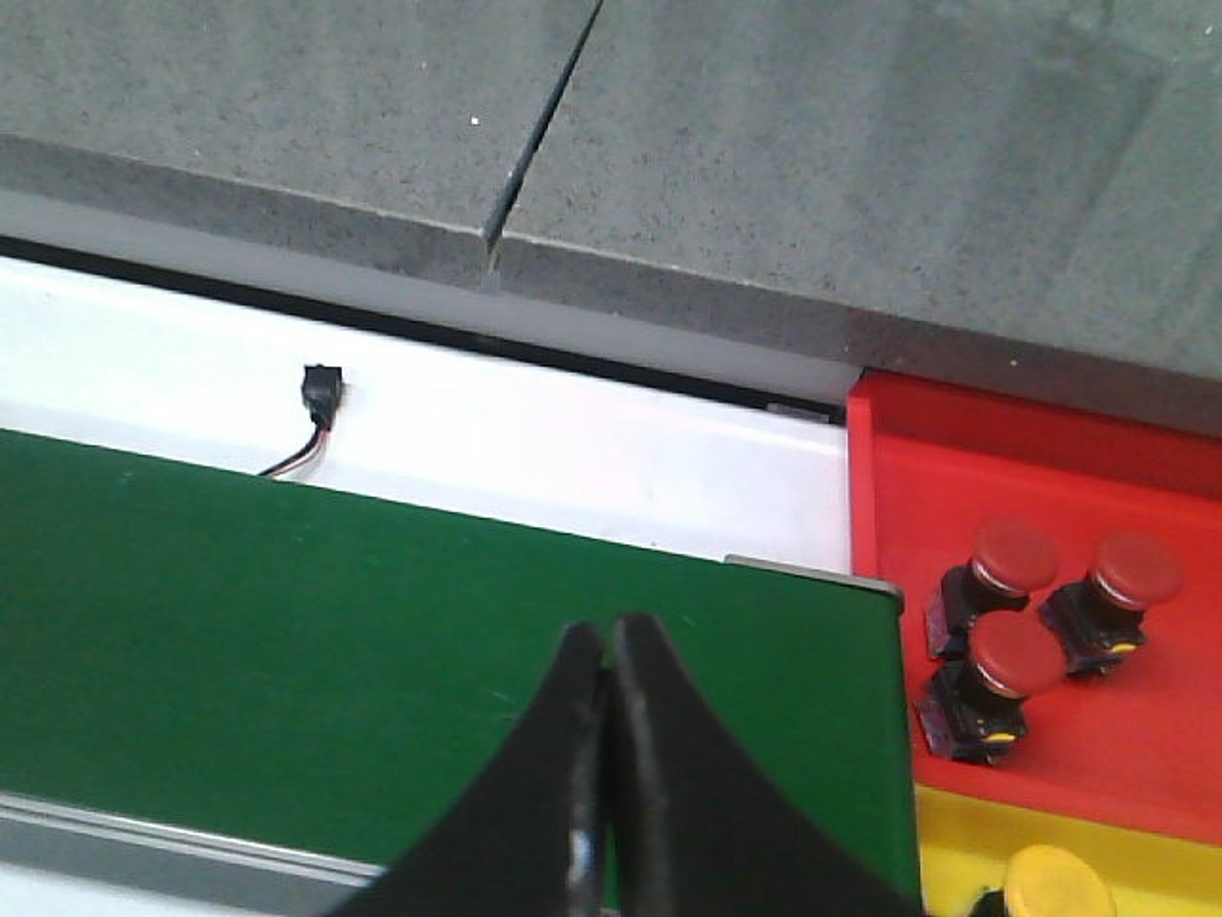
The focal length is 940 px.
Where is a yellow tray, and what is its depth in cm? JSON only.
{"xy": [1169, 877], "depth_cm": 39.2}
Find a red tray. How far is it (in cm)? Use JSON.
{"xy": [1121, 749], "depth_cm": 44.0}
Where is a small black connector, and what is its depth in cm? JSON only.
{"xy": [325, 381], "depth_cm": 52.8}
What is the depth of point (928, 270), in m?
0.528
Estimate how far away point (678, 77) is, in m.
0.648
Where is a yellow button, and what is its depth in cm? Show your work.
Location: (1051, 883)
Edge pixels: (1005, 880), (1100, 880)
Size in the image = 1100 - 1005 = 95 px
True size ≈ 3.3 cm
Distance from the camera = focal length × true size / size in the image = 940 × 3.3 / 95 = 32.7 cm
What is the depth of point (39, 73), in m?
0.551
